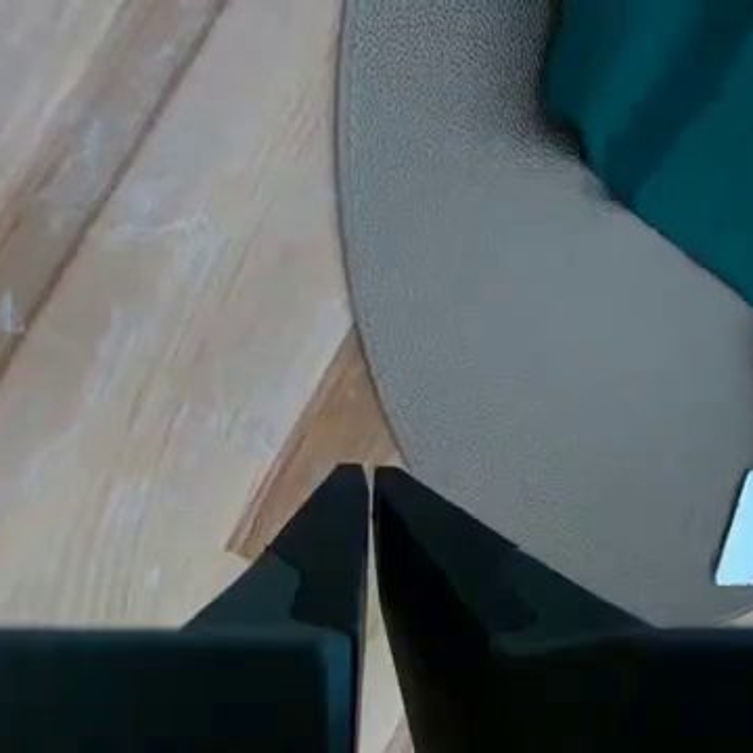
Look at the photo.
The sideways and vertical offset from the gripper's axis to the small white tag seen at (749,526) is 17 centimetres right and 10 centimetres down.
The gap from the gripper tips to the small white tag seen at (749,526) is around 25 centimetres.
